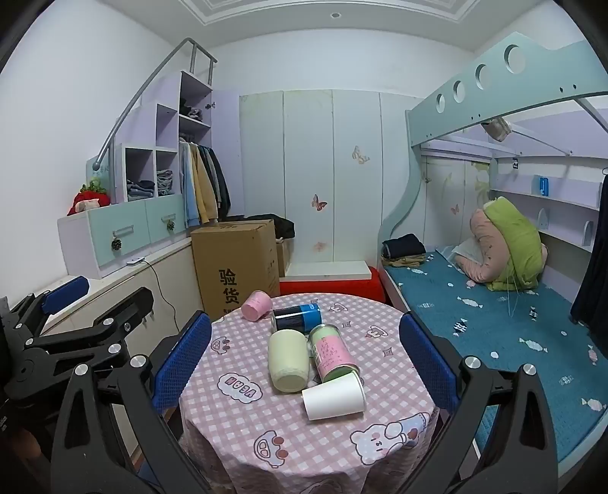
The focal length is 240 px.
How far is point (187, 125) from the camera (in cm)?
144.9
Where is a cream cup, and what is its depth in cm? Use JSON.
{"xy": [288, 359], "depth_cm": 36.3}
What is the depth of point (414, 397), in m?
0.31
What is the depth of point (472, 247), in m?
1.38
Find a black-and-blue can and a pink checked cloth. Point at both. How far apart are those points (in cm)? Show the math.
Black-and-blue can: at (298, 317), depth: about 51.7 cm
Pink checked cloth: at (266, 418), depth: about 30.1 cm
Difference in the image plane: about 12.5 cm
Depth difference = 51.7 - 30.1 = 21.6 cm
Distance = sqrt(difference in the image plane^2 + depth difference^2) = sqrt(12.5^2 + 21.6^2) = 25.0 cm
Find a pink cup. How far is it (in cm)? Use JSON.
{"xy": [257, 305], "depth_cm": 59.6}
